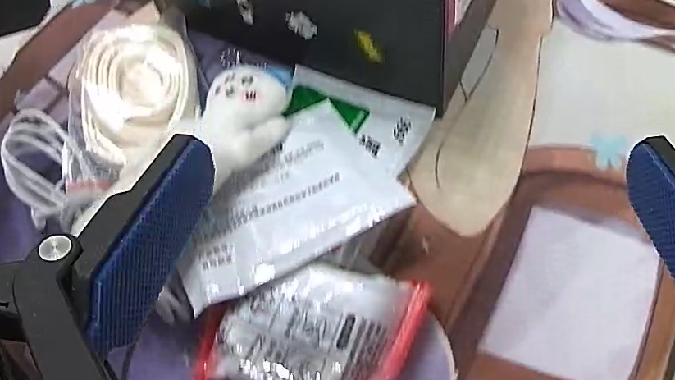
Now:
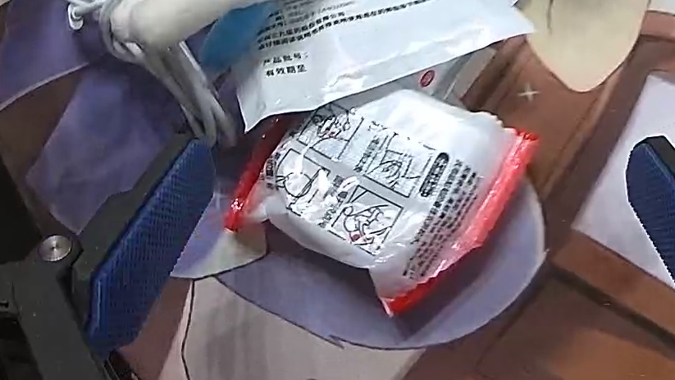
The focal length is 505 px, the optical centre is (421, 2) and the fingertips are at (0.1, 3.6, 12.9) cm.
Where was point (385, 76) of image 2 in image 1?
[294, 261]
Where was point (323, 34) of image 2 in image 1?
[243, 228]
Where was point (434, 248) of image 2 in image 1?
out of view
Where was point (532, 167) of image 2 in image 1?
[434, 306]
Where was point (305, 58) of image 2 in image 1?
[231, 250]
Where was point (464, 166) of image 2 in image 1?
[369, 321]
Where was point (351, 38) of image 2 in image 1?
[265, 229]
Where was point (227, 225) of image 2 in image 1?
out of view
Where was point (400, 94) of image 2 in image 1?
[311, 270]
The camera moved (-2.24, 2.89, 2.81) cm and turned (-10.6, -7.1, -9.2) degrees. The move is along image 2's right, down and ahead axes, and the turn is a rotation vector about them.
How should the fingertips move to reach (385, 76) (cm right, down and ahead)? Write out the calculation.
Match in image 1: (294, 261)
Lens distortion: too large to triangulate
Depth by eye ≈ 13.1 cm
Right of the camera = (x - centre x) · depth / focal length = (385 - 421) · 13.1 / 505 = -0.9 cm
Down from the camera = (y - centre y) · depth / focal length = (76 - 2) · 13.1 / 505 = 1.9 cm
From the fingertips = (right, down, depth) - fingertips = (-0.9, 1.9, 13.1) - (0.1, 3.6, 12.9) = (-1.0, -1.7, 0.2) cm
If I closed now, would that point be between the fingertips? maybe
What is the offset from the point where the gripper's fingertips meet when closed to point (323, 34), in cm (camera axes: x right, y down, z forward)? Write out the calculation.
Match in image 1: (243, 228)
Lens distortion: too large to triangulate
Depth by eye ≈ 14.4 cm
Right of the camera = (x - centre x) · depth / focal length = (323 - 421) · 14.4 / 505 = -2.8 cm
Down from the camera = (y - centre y) · depth / focal length = (34 - 2) · 14.4 / 505 = 0.9 cm
From the fingertips = (right, down, depth) - fingertips = (-2.8, 0.9, 14.4) - (0.1, 3.6, 12.9) = (-2.9, -2.7, 1.5) cm
If I closed now, would that point be between the fingertips? no
